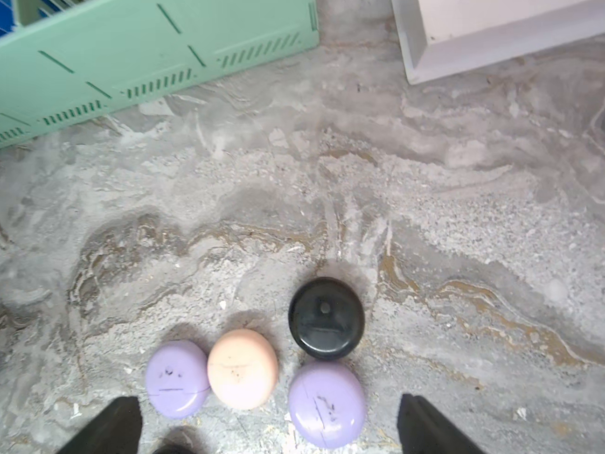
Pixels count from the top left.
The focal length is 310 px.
- The black case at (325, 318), left or right of the fingertips, and how much, in cm?
= right 3.3
- Teleop check — nudging the hand 3.9 centimeters forward, would it still be short of the black case? Return a boolean.
= true
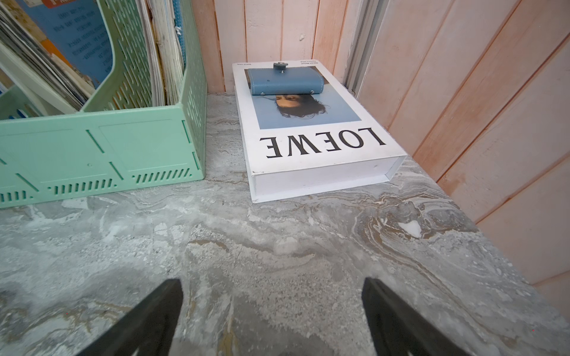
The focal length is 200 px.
- The perforated mint plastic file rack at (92, 155), left or right of the fingertips, and how much, in cm?
= left 17.4
- Teleop check — nudging the hand 9 centimeters forward, would it still be short of the matt card-covered book at (308, 144)? Return a boolean.
= true
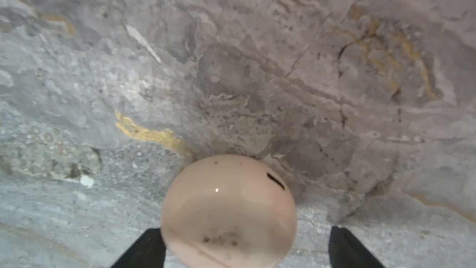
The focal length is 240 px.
- The pale pink puck-like earphone case at (229, 215), left or right of the fingertips, and how much, in cm?
= left 0.7
